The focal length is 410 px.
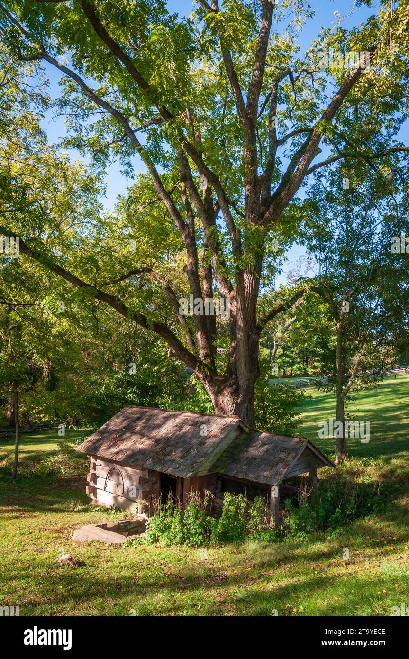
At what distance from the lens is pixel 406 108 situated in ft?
46.8

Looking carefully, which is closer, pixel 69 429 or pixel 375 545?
pixel 375 545

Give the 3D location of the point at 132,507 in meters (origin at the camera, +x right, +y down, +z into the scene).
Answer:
(-2.38, 5.88, 13.59)

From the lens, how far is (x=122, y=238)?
1797 cm

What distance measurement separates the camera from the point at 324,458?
12445 mm

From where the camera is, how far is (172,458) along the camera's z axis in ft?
40.5

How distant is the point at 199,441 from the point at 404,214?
1207 cm

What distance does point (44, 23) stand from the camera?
10352 millimetres

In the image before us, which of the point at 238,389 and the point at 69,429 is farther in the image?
the point at 69,429

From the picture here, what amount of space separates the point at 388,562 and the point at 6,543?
32.5 feet

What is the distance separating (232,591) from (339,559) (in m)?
2.51

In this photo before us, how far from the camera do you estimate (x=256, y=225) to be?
37.1ft

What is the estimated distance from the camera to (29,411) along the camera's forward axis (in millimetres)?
22688

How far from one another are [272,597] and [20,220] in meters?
12.7

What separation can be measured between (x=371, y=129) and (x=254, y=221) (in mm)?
7968

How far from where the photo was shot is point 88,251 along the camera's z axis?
18.9 metres

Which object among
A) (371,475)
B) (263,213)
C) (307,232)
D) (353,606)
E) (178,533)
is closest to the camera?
(353,606)

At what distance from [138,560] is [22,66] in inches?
636

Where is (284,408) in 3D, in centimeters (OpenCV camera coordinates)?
(335, 332, 1720)

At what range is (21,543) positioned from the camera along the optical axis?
457 inches

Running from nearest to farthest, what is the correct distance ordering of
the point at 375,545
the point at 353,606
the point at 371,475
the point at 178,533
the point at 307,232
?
the point at 353,606
the point at 375,545
the point at 178,533
the point at 371,475
the point at 307,232

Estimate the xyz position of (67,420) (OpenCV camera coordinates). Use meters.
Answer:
(-9.55, 6.33, 28.72)

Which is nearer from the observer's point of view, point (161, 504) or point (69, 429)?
point (161, 504)
